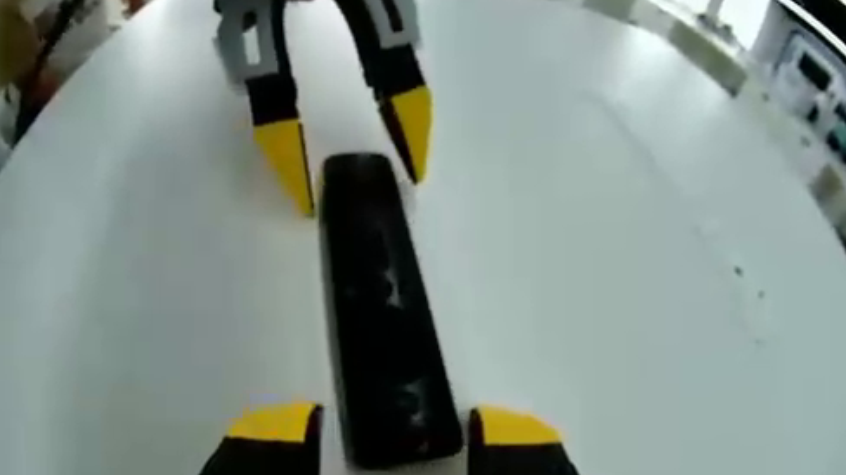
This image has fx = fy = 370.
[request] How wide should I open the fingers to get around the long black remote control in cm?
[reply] about 4.0 cm
